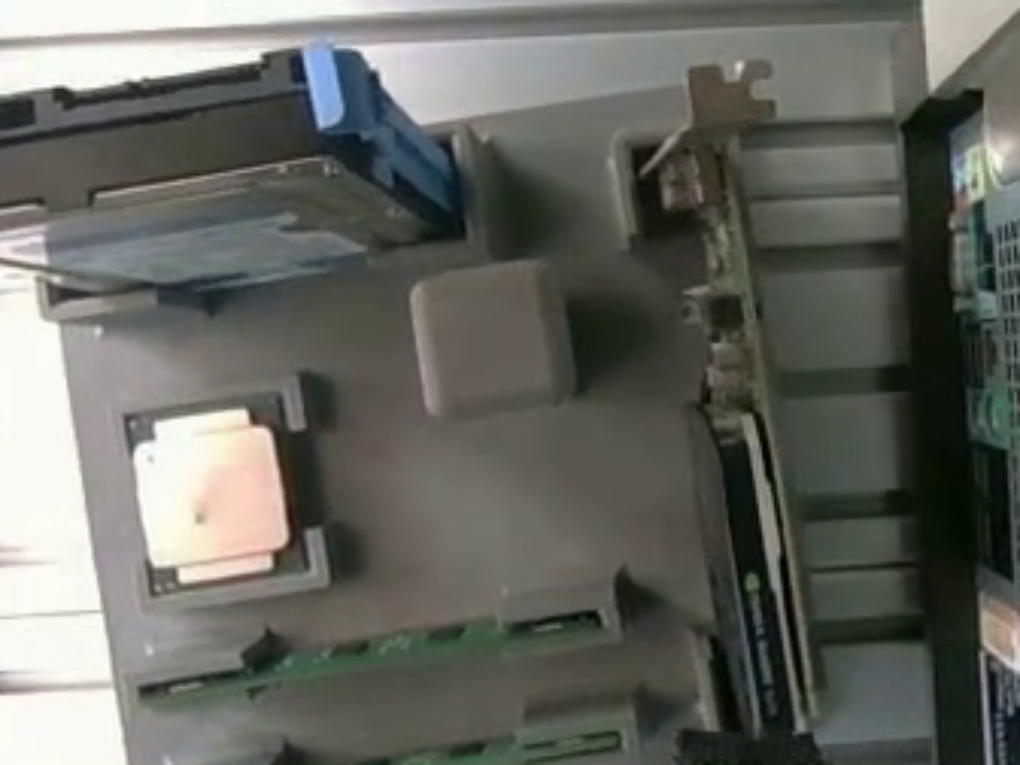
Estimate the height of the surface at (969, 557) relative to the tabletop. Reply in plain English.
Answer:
The surface at (969, 557) is 1.7 centimeters above the tabletop.
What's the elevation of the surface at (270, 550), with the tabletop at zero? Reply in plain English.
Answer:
Relative to the tabletop, the height of the surface at (270, 550) is 1.9 centimeters.
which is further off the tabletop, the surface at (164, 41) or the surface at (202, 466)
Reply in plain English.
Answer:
The one that's higher is the surface at (202, 466).
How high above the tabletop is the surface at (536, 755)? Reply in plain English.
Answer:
Relative to the tabletop, the height of the surface at (536, 755) is 3.0 centimeters.
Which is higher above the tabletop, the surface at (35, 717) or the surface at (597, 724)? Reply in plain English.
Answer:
Of the surface at (35, 717) and the surface at (597, 724), the surface at (597, 724) is higher.
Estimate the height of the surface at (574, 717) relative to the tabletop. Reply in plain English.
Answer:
Relative to the tabletop, the height of the surface at (574, 717) is 2.2 centimeters.
